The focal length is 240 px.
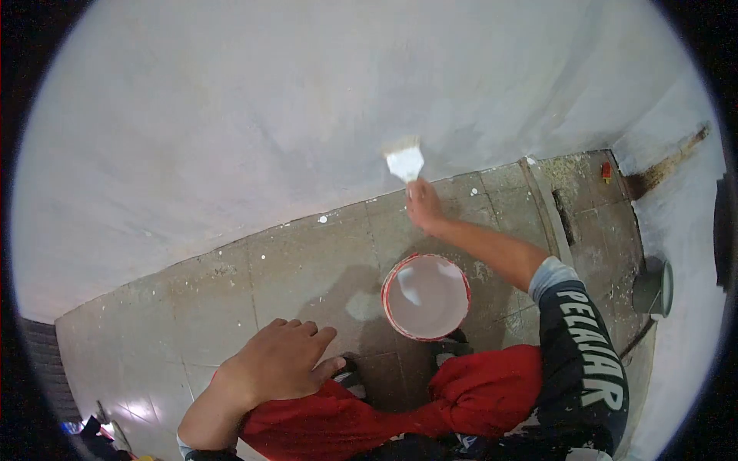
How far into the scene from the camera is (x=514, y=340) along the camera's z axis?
576mm

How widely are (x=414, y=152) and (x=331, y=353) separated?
1.815ft

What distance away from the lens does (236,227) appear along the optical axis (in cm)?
57.7

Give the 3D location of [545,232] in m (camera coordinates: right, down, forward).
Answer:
(0.597, -0.003, 0.656)

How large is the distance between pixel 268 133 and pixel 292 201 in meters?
0.265

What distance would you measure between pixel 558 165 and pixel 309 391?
1.158 meters

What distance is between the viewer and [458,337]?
1.854 ft

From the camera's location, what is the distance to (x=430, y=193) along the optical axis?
445 mm

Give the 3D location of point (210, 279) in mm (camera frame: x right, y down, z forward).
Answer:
(-542, 154, 642)

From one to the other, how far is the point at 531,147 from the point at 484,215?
12.79 inches

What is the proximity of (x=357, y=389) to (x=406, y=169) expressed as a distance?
56.3cm

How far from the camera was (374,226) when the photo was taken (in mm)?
684

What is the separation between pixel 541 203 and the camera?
65.8 centimetres

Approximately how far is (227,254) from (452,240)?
2.227 ft

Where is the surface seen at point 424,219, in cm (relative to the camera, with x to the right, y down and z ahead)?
(9.5, -2.5, 42.9)

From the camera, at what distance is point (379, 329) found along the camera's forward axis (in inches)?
23.93

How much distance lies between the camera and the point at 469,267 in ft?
2.112

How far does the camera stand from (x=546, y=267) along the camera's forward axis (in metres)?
0.272
